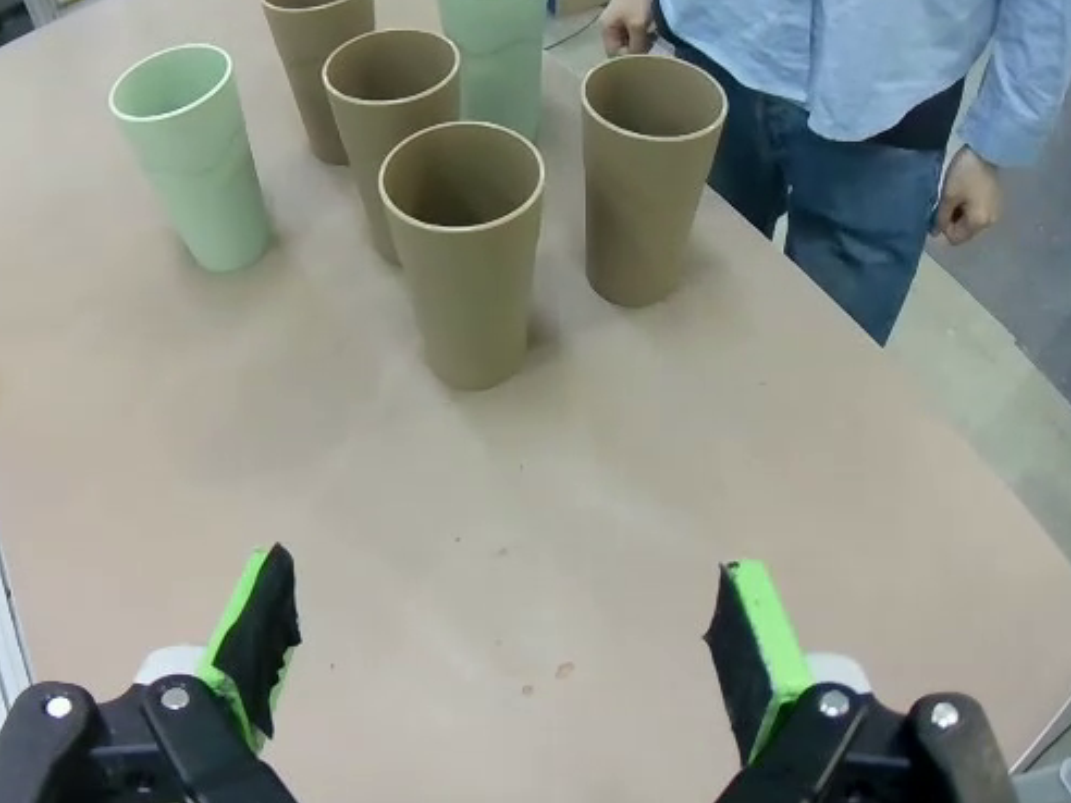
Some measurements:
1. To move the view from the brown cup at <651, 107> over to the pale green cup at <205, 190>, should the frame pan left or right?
left
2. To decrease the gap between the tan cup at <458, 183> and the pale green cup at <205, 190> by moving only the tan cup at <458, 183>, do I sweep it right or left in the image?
left
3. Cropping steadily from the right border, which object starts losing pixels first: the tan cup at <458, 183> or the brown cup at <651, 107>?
the brown cup
